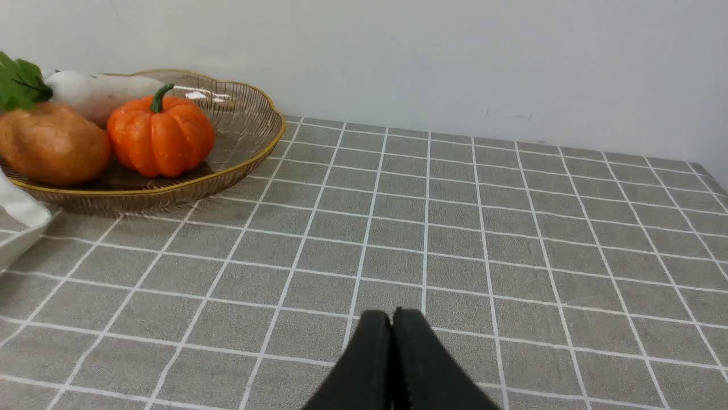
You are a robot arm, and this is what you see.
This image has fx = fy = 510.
Input: Which is further off, point (657, 281) or the plate at (250, 142)? It may not be in the frame, in which case answer "unknown".
Output: plate at (250, 142)
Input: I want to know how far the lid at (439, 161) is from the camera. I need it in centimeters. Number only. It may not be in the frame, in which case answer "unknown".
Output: unknown
Input: What is the distance between the camera and point (107, 234), in centimeters? Number only.
Output: 38.8
Input: What's the depth of point (130, 303) in this frame, in centimeters? Number only.
Output: 33.3
